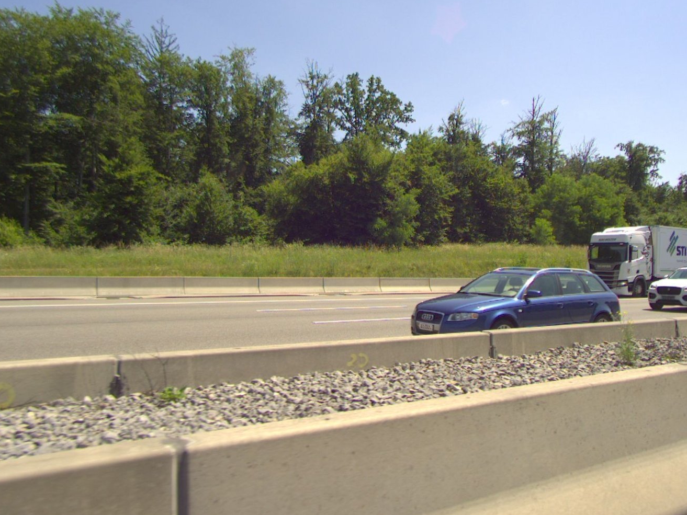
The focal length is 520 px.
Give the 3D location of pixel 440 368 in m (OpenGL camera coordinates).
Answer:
(0.83, -0.91, -4.39)

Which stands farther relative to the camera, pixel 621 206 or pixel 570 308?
pixel 621 206

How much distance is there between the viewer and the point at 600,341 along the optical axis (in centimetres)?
594

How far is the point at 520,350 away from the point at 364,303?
1316 cm

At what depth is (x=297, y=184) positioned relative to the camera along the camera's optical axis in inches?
1830

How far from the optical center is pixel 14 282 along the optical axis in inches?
769

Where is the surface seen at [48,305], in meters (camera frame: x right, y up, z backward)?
(-8.93, -1.40, -15.56)

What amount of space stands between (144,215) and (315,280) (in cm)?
2254

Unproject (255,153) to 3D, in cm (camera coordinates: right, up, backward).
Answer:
(-1195, 1347, -6972)

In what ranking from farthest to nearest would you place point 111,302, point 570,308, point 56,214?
point 56,214
point 111,302
point 570,308

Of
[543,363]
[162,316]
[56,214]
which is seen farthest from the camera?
[56,214]

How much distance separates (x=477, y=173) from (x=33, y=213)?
50938mm

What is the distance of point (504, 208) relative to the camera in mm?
60428

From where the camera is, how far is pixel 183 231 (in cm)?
4888

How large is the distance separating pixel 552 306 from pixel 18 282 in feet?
62.8

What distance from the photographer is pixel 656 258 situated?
30.1 meters

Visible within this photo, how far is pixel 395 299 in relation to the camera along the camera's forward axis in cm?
2052

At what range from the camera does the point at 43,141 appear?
5424 cm

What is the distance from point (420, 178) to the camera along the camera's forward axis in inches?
2062

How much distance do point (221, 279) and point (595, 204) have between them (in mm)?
53654

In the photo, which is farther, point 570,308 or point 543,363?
point 570,308

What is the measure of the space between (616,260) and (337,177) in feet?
78.2
